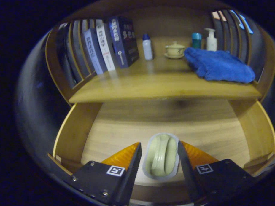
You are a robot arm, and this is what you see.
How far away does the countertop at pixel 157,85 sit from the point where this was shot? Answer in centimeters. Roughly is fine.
The countertop at pixel 157,85 sits 19 centimeters from the camera.
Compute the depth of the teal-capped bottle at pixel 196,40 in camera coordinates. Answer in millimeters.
The teal-capped bottle at pixel 196,40 lies at roughly 235 millimeters from the camera.
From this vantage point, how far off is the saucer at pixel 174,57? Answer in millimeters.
Looking through the camera, the saucer at pixel 174,57 is about 308 millimeters away.
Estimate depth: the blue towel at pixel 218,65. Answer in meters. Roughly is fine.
The estimated depth of the blue towel at pixel 218,65 from the camera is 0.14 meters.
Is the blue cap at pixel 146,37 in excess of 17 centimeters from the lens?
yep
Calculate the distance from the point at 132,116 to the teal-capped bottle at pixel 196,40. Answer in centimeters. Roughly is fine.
Going straight from the point at 132,116 to the teal-capped bottle at pixel 196,40 covers 39 centimeters.
